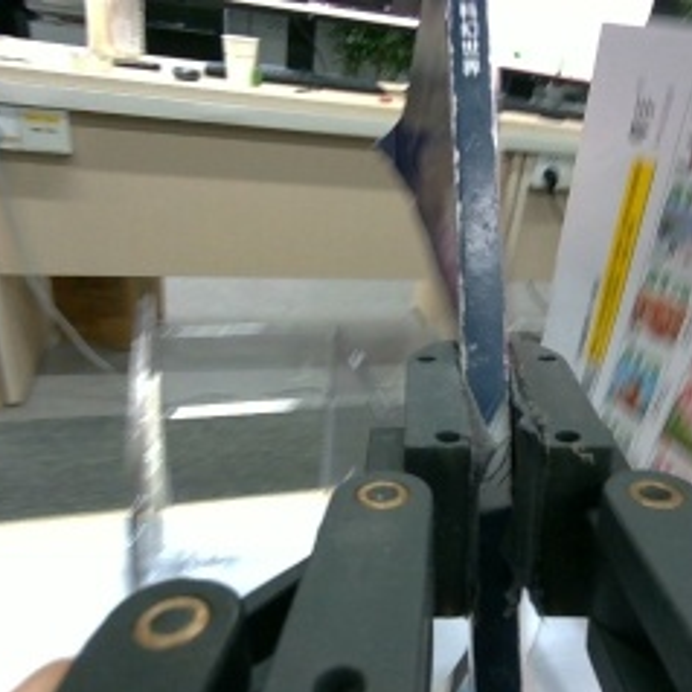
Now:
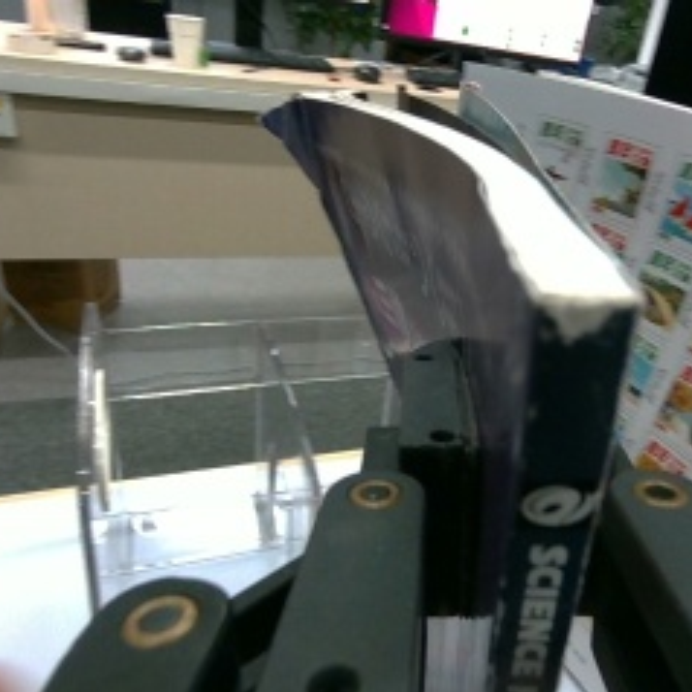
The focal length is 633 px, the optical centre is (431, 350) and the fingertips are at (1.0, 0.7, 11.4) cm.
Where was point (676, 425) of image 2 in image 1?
out of view
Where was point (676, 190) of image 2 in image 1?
out of view
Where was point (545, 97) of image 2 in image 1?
out of view
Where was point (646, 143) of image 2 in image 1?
out of view
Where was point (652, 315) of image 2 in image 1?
out of view
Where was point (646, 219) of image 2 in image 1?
out of view
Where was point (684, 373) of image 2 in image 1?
out of view
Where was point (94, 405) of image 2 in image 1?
[152, 416]
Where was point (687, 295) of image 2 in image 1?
out of view
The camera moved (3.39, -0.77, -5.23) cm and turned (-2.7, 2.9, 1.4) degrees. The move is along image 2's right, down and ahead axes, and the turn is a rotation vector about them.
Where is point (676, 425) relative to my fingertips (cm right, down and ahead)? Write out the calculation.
In image 1: out of view, so can't triangulate
Depth by eye ≈ 25.8 cm
Right of the camera = (x - centre x) * depth / focal length = (676 - 431) * 25.8 / 633 = 10.0 cm
Down from the camera = (y - centre y) * depth / focal length = (425 - 350) * 25.8 / 633 = 3.1 cm
Offset = (right, down, depth) - fingertips = (10.0, 3.1, 25.8) - (1.0, 0.7, 11.4) = (9.0, 2.4, 14.4) cm
Between the fingers? no
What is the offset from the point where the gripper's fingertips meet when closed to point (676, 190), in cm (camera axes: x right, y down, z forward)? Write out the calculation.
In image 1: out of view, so can't triangulate
Depth by eye ≈ 24.6 cm
Right of the camera = (x - centre x) * depth / focal length = (676 - 431) * 24.6 / 633 = 9.5 cm
Down from the camera = (y - centre y) * depth / focal length = (190 - 350) * 24.6 / 633 = -6.2 cm
Offset = (right, down, depth) - fingertips = (9.5, -6.2, 24.6) - (1.0, 0.7, 11.4) = (8.5, -6.9, 13.2) cm
Between the fingers? no
